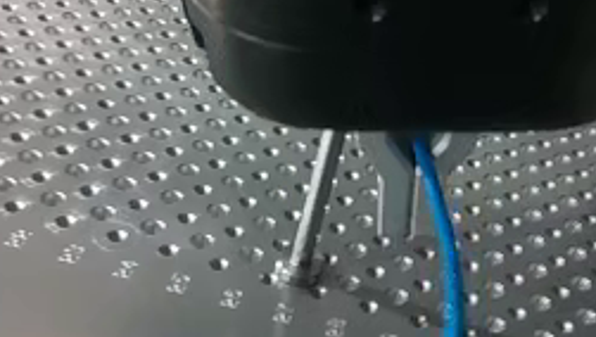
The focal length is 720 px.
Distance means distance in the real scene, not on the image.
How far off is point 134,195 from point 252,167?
0.06m

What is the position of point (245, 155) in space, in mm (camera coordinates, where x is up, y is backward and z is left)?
(6, -340, 24)

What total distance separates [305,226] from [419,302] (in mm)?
57

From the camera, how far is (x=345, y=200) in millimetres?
327

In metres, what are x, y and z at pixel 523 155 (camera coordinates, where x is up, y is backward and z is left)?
(0.007, -0.385, -0.123)

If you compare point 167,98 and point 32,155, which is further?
point 167,98

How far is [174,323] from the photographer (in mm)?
254

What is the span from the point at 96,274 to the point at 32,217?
0.04 meters

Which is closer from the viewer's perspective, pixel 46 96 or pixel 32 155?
pixel 32 155

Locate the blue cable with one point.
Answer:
[447,288]

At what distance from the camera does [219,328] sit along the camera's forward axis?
0.837 feet

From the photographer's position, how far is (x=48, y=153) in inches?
12.39

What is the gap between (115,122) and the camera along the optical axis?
344mm

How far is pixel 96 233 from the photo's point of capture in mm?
282

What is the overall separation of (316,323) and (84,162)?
0.406 feet

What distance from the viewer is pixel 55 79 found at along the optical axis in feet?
1.19

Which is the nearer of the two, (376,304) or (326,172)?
(326,172)

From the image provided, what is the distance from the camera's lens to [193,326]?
25.5 cm
